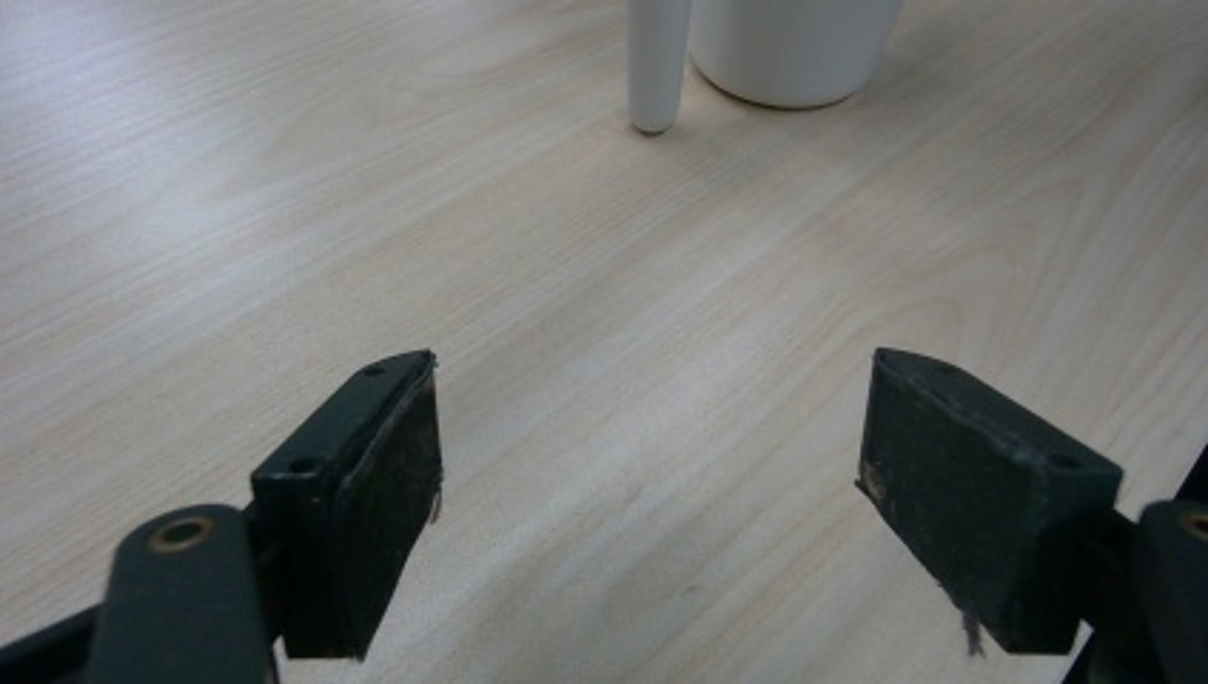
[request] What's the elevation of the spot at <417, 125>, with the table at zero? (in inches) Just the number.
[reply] 0.0
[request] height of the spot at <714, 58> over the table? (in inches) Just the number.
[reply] 0.7
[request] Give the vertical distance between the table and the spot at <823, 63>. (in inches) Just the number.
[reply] 0.7
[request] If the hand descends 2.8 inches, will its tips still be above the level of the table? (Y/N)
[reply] N
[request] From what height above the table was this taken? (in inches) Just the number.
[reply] 5.3
